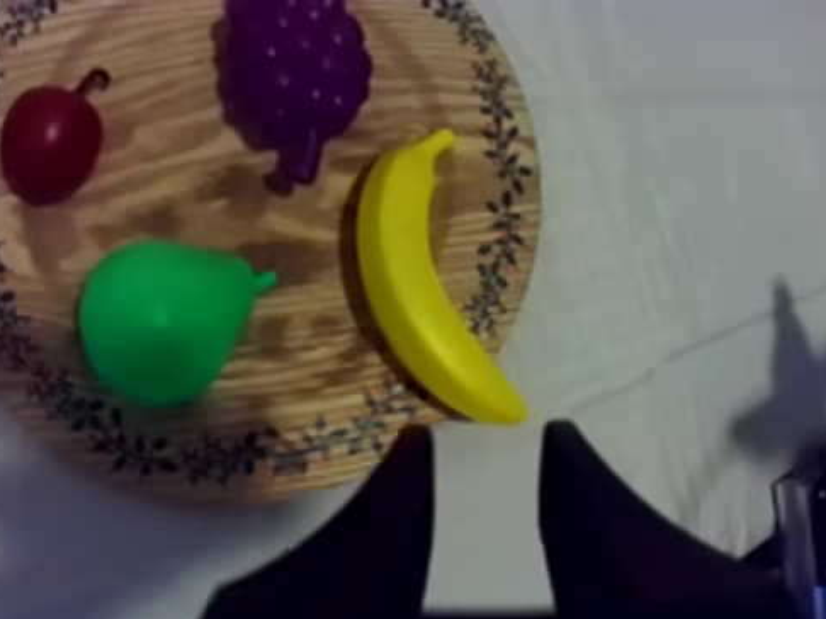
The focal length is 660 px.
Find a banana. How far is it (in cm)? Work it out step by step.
Position in the image: (417, 281)
Edges: (394, 149), (461, 415)
Span in the image = sqrt((461 - 394)^2 + (415 - 149)^2) = 274 px
Actual span: about 13.8 cm
Depth = focal length * actual span / span in the image = 660 * 13.8 / 274 = 33.2 cm
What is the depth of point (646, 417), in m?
0.404
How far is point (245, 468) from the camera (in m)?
0.298
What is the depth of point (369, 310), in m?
0.335
